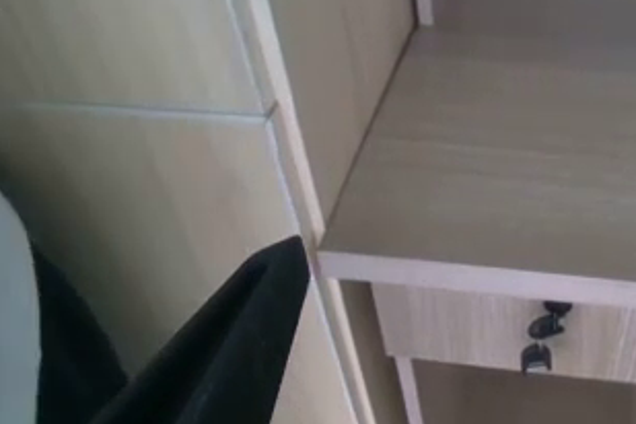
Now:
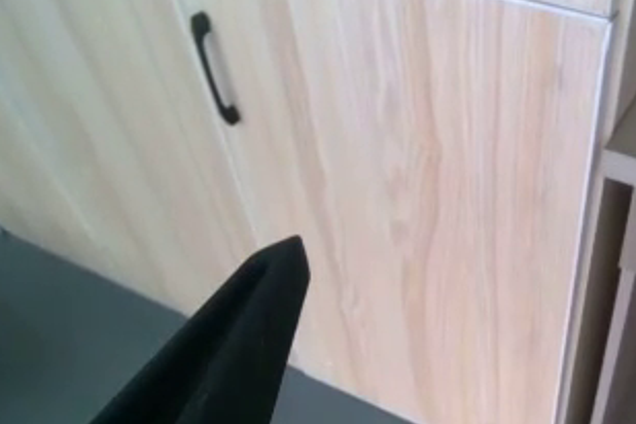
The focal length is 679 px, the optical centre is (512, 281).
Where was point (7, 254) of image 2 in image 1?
out of view
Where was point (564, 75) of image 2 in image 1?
[242, 183]
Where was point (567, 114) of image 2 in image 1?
[263, 222]
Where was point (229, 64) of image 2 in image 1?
out of view
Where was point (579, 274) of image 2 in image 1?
[348, 373]
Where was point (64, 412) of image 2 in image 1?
out of view
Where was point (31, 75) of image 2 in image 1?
out of view
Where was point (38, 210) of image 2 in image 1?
out of view
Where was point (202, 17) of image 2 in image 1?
out of view
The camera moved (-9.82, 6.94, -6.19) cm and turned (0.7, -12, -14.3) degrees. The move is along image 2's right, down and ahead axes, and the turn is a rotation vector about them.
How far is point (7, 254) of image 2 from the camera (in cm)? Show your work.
In image 1: out of view, so can't triangulate
Depth ~ 124.5 cm
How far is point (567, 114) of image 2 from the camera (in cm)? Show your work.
In image 1: (263, 222)
Lens distortion: small
Without the rotation = (263, 222) rotated by (-0.7, 12, 14.3) degrees = (433, 193)
Parallax in x = 433 - 567 = -134 px
Pixels from centre = 433 - 512 = -79 px
Depth = (focal length * move right - pixels from centre * move ahead) / parallax = (679 * (-9.82) - (-79) * (-6.19)) / (-134) = (-6667.78 - 489.01) / (-134) = -7156.79 / (-134) = 53.4 cm
